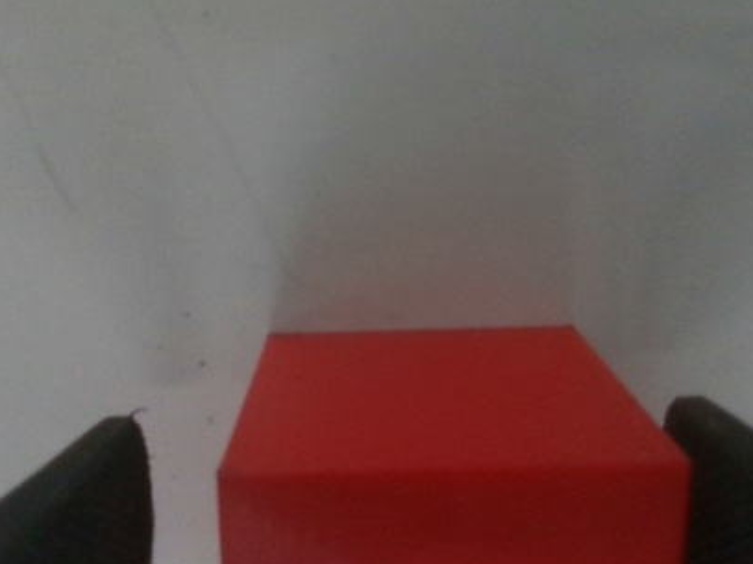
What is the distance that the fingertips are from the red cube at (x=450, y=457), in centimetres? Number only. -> 2.5
